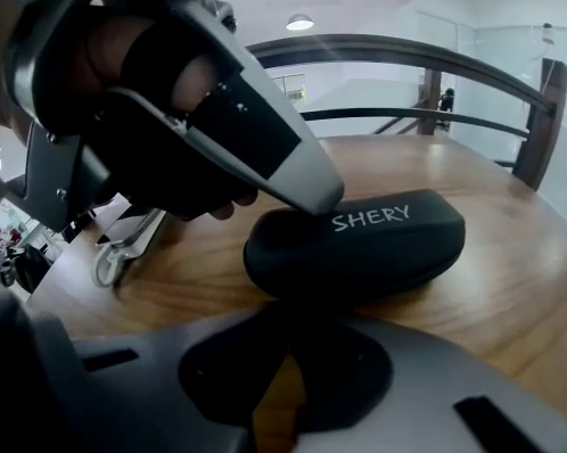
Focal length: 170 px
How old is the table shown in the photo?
The age of the table cannot be determined from the photo.
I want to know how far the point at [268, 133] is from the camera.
Roughly 6.3 centimetres.
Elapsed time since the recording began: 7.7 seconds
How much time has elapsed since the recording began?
7.7 seconds
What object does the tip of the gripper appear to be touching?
A black case
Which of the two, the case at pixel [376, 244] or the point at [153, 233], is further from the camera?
the point at [153, 233]
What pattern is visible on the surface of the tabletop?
Wood grain
